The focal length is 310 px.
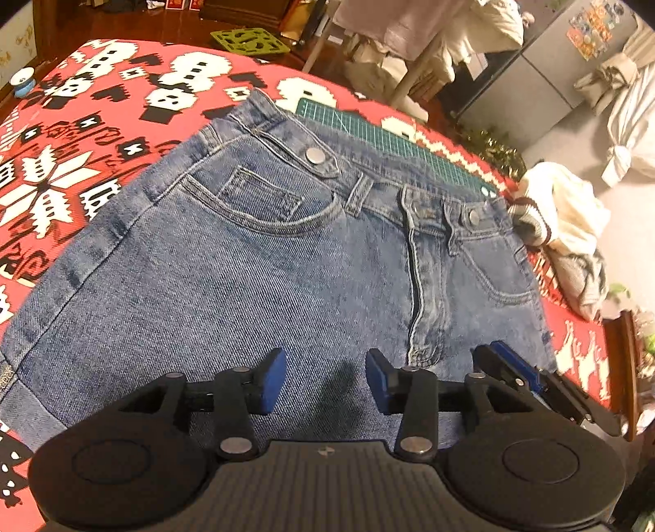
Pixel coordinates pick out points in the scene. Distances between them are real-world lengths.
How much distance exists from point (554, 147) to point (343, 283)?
6.432 feet

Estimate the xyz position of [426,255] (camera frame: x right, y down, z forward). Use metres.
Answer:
(0.082, -0.025, 0.239)

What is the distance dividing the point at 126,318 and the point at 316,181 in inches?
6.62

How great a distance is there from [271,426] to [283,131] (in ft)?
0.721

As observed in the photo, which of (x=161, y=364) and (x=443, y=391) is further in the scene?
(x=161, y=364)

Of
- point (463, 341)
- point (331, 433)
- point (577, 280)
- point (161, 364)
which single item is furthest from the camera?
point (577, 280)

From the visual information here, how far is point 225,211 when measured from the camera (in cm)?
19.3

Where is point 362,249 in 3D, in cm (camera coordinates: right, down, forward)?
(2.6, -2.6, 22.0)

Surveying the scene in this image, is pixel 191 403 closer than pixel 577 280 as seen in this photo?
Yes

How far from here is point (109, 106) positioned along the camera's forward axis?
192 mm

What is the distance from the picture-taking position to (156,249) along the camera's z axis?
16.4 centimetres

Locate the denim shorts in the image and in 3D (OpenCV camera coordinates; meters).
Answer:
[254, 287], at (-0.044, 0.001, 0.180)

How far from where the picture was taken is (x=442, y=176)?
329mm

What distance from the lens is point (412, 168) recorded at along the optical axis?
0.936 ft

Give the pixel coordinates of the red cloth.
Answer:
[82, 123]

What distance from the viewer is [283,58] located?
3.627ft

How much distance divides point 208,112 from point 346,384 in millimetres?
255

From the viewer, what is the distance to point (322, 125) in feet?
0.881

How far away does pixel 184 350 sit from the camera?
0.153 metres
